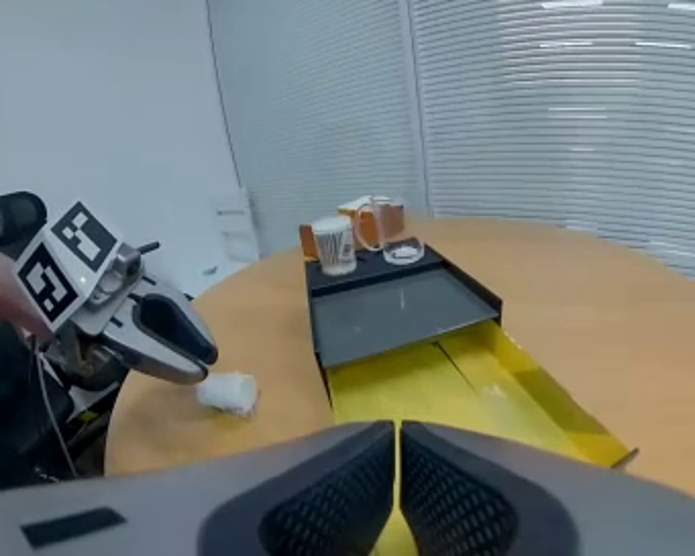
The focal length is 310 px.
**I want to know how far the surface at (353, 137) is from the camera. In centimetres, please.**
114.5 centimetres

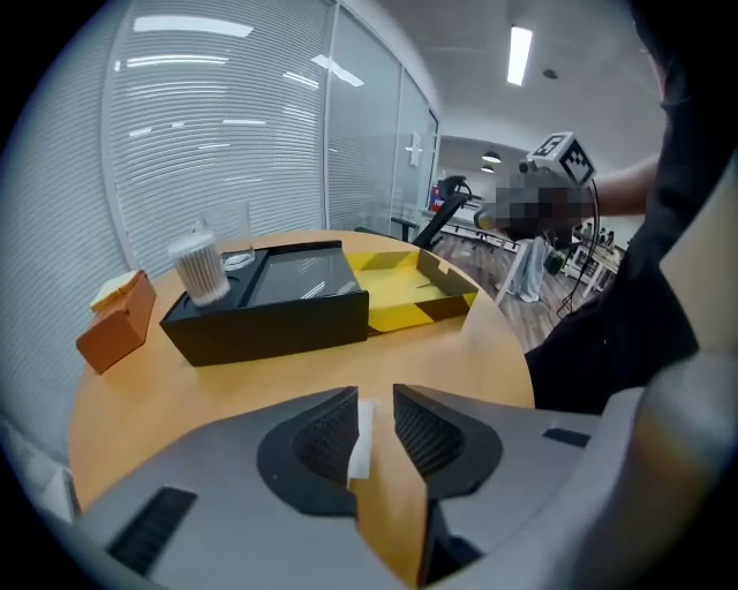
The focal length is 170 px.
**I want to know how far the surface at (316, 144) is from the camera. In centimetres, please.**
85.2 centimetres

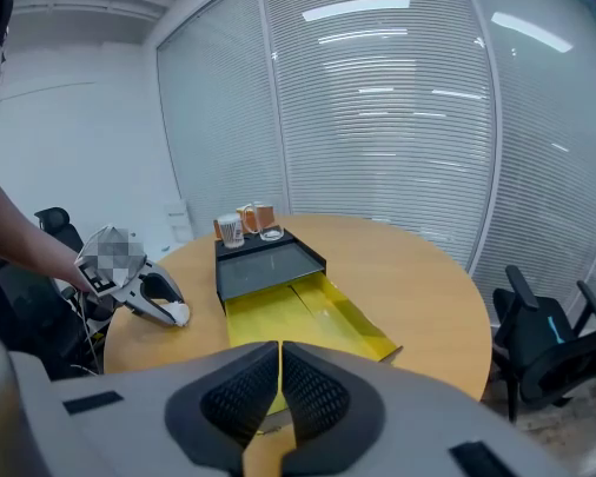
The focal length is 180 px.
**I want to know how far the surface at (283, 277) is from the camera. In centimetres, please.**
31.9 centimetres

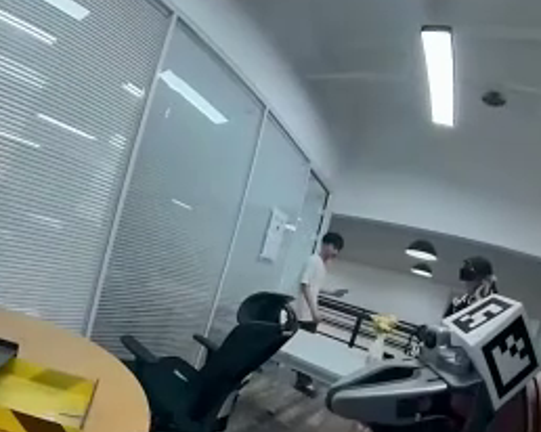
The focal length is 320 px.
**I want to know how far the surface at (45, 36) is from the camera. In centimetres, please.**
104.7 centimetres

